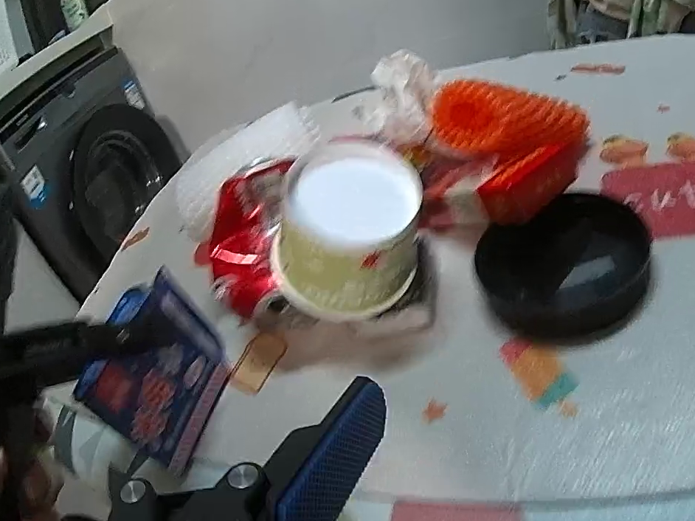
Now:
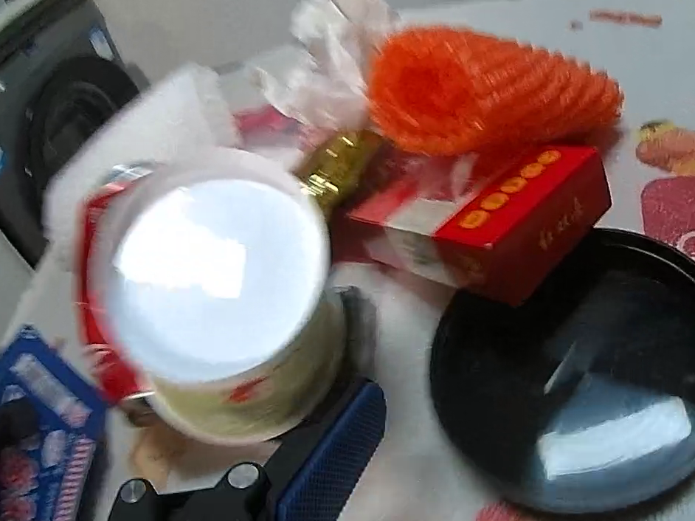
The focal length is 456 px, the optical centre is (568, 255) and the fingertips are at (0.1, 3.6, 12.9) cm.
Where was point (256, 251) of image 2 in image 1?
[380, 191]
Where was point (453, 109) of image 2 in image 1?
[485, 125]
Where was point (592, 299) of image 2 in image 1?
[568, 233]
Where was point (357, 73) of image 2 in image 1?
[418, 106]
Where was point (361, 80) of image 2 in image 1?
[421, 111]
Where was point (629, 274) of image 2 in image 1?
[590, 218]
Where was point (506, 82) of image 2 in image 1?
[514, 109]
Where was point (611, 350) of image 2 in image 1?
[580, 254]
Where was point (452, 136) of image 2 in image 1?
[484, 140]
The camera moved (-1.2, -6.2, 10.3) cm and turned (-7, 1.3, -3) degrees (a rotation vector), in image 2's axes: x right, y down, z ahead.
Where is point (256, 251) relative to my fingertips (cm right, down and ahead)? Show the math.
Match in image 1: (380, 191)
Lens distortion: too large to triangulate
Depth ≈ 9.7 cm
Right of the camera ≈ -8.0 cm
Down from the camera ≈ -0.1 cm
From the fingertips = (right, down, depth) − fingertips = (-8.0, -0.1, 9.7) − (0.1, 3.6, 12.9) = (-8.1, -3.7, -3.2) cm
Between the fingers? no
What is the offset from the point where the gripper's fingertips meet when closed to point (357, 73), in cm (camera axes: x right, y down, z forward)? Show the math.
Match in image 1: (418, 106)
Lens distortion: too large to triangulate
Depth ≈ 16.5 cm
Right of the camera ≈ -8.8 cm
Down from the camera ≈ -7.6 cm
From the fingertips = (right, down, depth) − fingertips = (-8.8, -7.6, 16.5) − (0.1, 3.6, 12.9) = (-8.9, -11.2, 3.6) cm
Between the fingers? no
